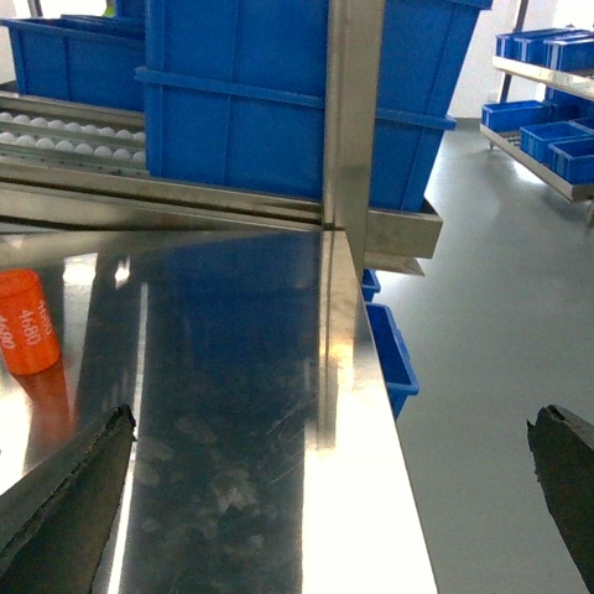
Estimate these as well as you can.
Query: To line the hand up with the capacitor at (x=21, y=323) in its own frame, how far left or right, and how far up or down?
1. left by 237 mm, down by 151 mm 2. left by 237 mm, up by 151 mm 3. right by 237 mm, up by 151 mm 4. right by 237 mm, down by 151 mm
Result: 1
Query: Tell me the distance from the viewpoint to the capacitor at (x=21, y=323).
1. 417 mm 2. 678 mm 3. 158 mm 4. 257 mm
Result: 1
